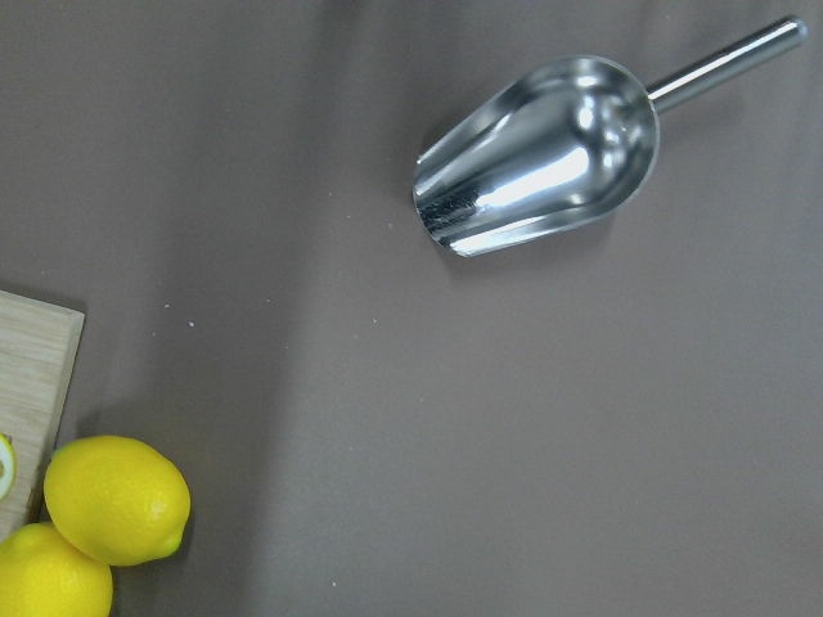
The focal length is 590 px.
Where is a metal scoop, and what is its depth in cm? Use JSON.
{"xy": [561, 147], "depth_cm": 35.7}
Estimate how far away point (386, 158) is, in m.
0.380
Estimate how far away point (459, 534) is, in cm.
39.8
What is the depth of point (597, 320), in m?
0.394
